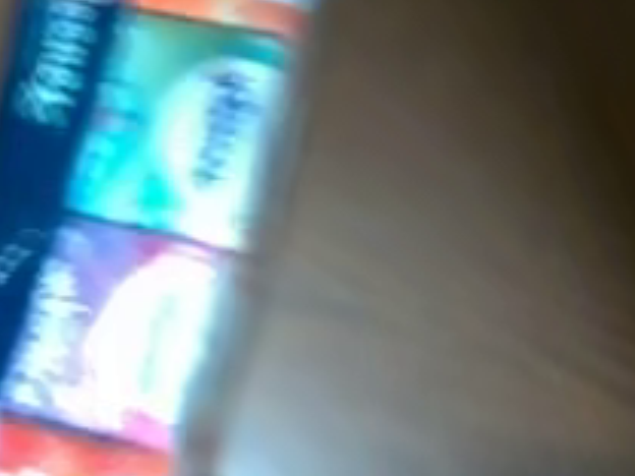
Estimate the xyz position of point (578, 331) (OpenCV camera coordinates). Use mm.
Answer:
(74, 27, 305)

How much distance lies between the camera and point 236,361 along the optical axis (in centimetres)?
29.5

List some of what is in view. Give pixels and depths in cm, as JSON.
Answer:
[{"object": "long colourful box", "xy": [123, 273], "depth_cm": 24.2}]

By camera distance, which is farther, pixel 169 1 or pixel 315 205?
pixel 315 205

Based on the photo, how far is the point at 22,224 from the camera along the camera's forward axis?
24.2 cm

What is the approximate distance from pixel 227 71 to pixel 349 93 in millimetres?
68

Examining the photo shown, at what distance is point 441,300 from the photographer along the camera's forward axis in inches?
11.94

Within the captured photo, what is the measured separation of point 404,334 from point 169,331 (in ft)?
0.282

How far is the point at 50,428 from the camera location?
24.2cm

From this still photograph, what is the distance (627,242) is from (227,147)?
12.8cm

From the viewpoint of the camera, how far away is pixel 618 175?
304mm

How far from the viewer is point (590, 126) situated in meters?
0.303

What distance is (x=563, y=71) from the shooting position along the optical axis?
0.992 ft

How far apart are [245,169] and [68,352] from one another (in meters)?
0.063

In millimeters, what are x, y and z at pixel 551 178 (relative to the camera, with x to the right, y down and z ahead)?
(66, -17, 303)

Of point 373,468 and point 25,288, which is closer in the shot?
point 25,288

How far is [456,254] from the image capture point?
11.93 inches

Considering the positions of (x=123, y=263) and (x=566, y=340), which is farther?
(x=566, y=340)
